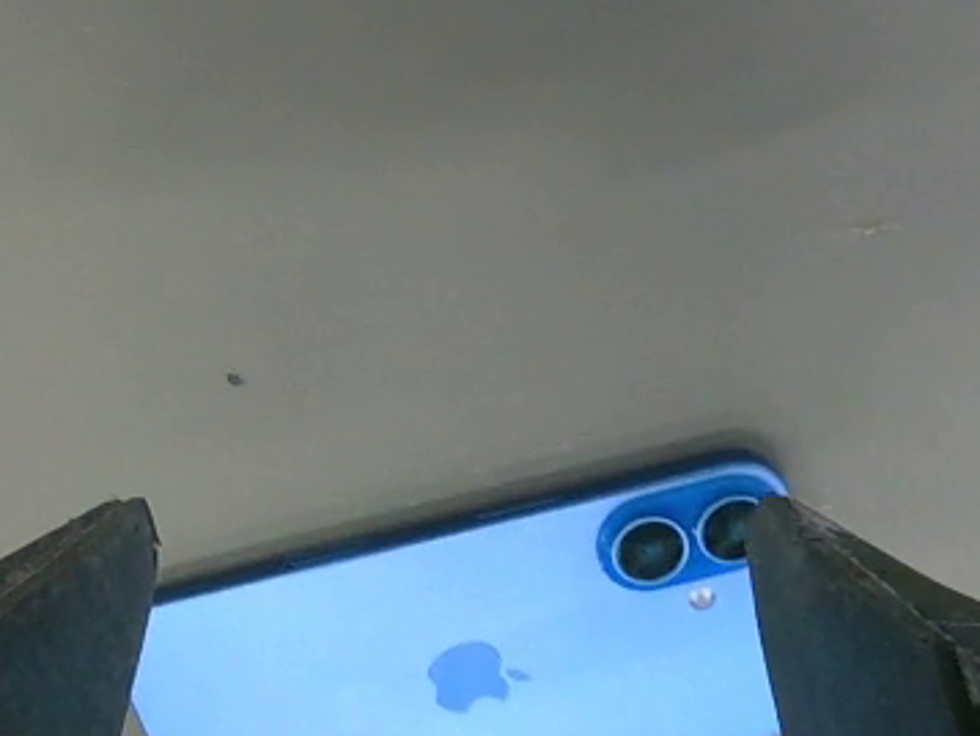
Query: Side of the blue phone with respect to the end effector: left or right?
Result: right
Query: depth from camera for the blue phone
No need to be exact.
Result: 23 centimetres
